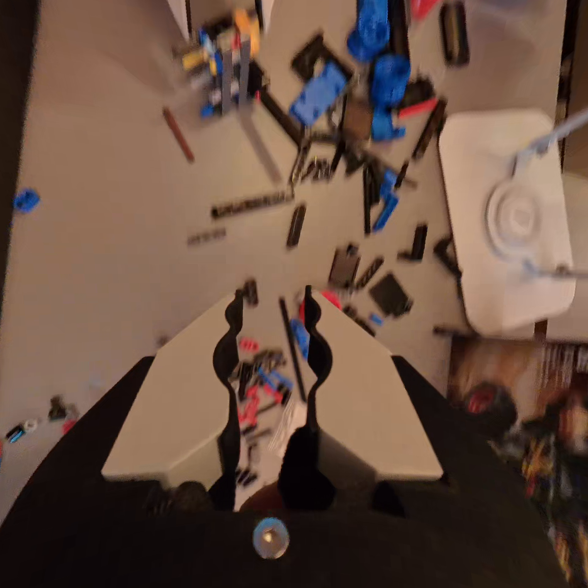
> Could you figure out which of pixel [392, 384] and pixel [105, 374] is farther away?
Ranking pixel [392, 384] and pixel [105, 374] by depth, the farther comes out as pixel [105, 374].
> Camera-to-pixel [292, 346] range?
Pixel [292, 346] is at a depth of 26.0 centimeters.
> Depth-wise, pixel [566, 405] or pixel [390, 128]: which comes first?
Pixel [566, 405] and pixel [390, 128] differ in depth, and the closer of them is pixel [566, 405].
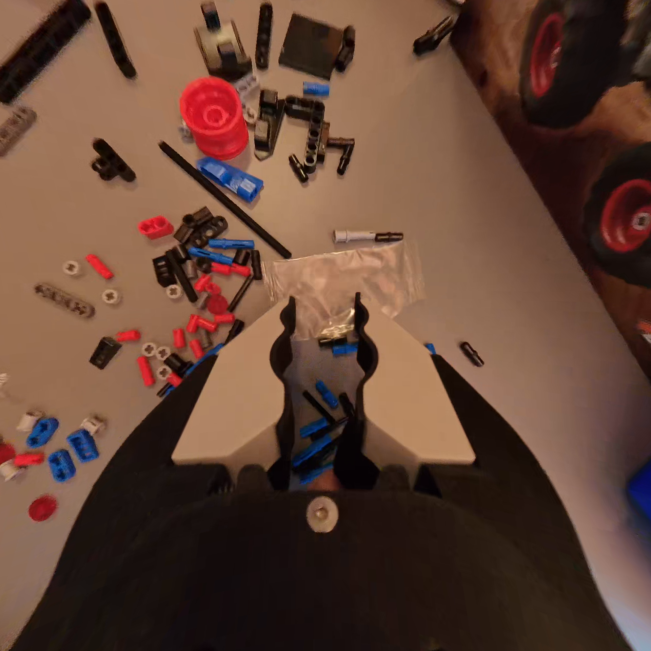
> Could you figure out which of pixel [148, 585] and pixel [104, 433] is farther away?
Ranking pixel [148, 585] and pixel [104, 433] by depth, the farther comes out as pixel [104, 433].
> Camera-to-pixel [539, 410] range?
Pixel [539, 410] is at a depth of 16.4 centimeters.
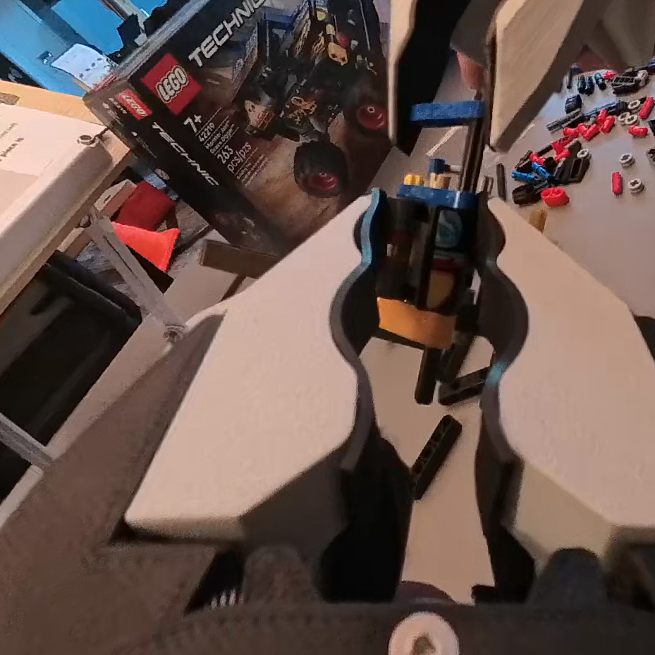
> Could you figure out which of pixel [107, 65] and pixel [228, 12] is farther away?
Ranking pixel [107, 65] and pixel [228, 12] by depth, the farther comes out as pixel [107, 65].
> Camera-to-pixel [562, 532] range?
Pixel [562, 532] is at a depth of 6.5 centimeters.
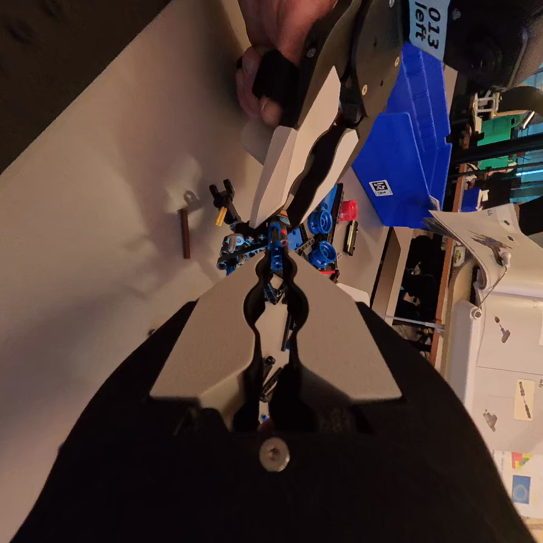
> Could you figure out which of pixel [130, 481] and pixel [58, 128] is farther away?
Ranking pixel [130, 481] and pixel [58, 128] by depth, the farther comes out as pixel [58, 128].
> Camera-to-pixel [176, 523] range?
Pixel [176, 523] is at a depth of 4.0 centimeters.
